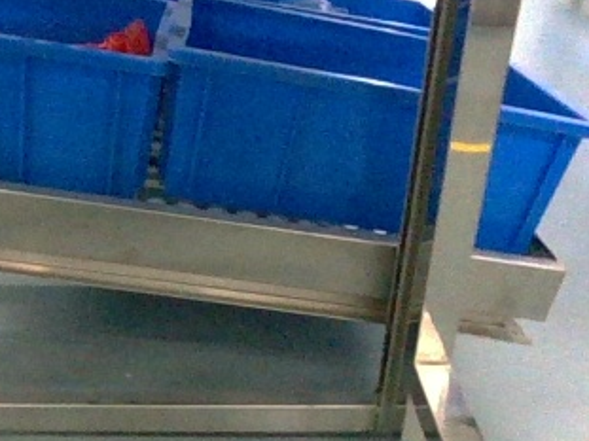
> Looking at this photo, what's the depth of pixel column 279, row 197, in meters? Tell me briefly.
From the viewpoint of this photo, pixel column 279, row 197 is 0.886 m away.
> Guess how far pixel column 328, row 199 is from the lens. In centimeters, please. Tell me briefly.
The depth of pixel column 328, row 199 is 89.5 cm.
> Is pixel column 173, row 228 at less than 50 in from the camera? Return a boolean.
true
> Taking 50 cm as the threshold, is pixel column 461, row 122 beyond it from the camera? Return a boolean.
true
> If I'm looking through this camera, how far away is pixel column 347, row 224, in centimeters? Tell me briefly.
The depth of pixel column 347, row 224 is 91.3 cm.
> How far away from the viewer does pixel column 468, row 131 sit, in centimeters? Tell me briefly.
From the viewpoint of this photo, pixel column 468, row 131 is 69.6 cm away.
